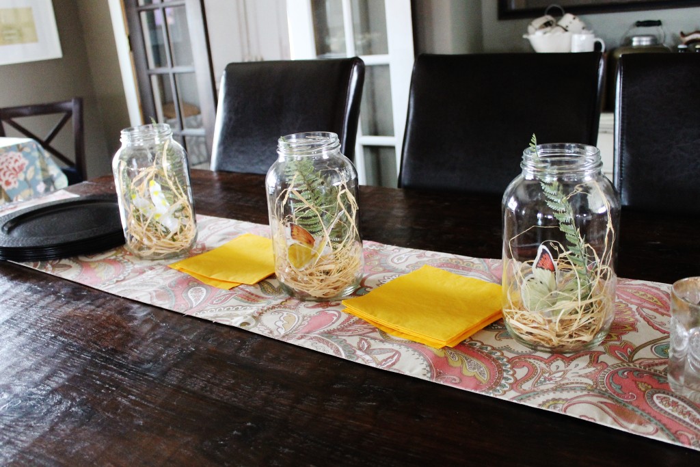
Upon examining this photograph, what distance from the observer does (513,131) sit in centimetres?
135

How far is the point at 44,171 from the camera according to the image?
281 centimetres

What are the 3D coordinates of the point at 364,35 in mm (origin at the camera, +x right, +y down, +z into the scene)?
(64, -868, 2879)

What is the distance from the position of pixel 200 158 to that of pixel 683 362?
3.49 meters

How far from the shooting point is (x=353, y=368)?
28.1 inches

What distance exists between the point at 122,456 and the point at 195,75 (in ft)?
10.5

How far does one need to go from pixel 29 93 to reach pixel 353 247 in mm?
3624

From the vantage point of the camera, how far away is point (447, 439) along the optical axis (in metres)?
0.58

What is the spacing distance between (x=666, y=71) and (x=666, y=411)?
0.81 m

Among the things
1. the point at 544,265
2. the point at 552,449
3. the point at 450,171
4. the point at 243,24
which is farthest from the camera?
the point at 243,24

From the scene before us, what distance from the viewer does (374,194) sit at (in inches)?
54.4

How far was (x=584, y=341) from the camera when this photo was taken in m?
0.70

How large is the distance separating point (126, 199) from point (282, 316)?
0.40 m

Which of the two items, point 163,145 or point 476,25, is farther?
point 476,25

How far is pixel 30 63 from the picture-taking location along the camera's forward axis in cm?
386

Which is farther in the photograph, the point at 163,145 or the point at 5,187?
the point at 5,187

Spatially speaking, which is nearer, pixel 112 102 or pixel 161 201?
pixel 161 201

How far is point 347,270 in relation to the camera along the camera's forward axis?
89 cm

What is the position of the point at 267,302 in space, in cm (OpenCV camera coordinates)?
(-11, 9, 90)

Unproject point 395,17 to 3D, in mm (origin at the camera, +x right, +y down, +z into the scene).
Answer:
(188, -892, 2717)

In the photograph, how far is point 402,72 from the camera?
2.78 metres

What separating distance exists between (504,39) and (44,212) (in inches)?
93.7

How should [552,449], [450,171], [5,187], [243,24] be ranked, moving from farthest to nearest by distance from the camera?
[243,24], [5,187], [450,171], [552,449]
